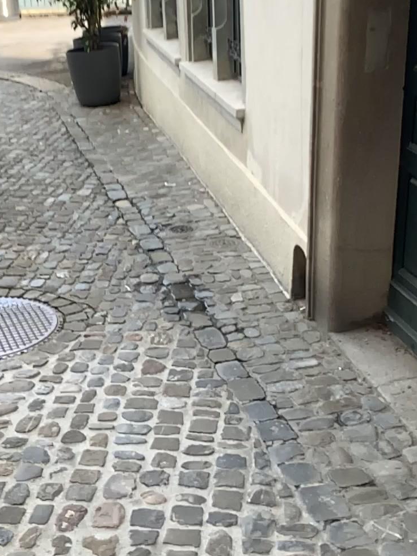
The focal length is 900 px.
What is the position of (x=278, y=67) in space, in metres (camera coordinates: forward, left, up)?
(4.24, -0.33, 0.99)

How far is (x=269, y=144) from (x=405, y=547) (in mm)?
2391

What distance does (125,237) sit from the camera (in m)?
4.96

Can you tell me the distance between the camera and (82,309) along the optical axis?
4.05m

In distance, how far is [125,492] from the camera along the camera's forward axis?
8.87 ft

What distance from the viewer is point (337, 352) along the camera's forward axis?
3.59 m

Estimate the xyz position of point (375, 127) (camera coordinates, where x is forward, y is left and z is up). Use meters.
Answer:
(3.43, -0.63, 0.57)

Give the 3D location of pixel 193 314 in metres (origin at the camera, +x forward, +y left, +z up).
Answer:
(3.99, 0.07, -0.16)

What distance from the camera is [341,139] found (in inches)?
137

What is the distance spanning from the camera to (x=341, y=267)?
3.66m

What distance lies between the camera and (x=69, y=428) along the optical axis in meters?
3.06

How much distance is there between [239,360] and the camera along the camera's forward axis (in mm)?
3550

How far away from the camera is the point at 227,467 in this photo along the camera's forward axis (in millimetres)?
2837
